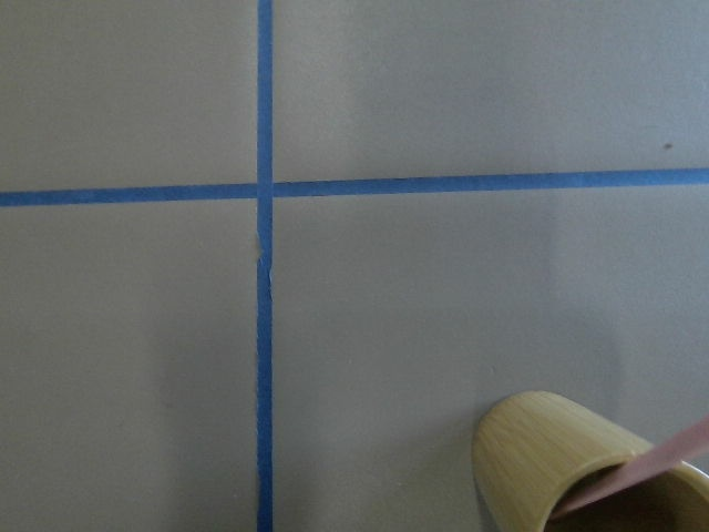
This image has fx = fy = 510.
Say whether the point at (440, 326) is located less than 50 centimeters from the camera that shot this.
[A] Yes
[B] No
[A]

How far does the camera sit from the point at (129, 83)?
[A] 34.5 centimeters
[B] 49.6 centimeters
[A]

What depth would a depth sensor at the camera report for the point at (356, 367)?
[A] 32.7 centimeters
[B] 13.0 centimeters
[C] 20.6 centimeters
[A]

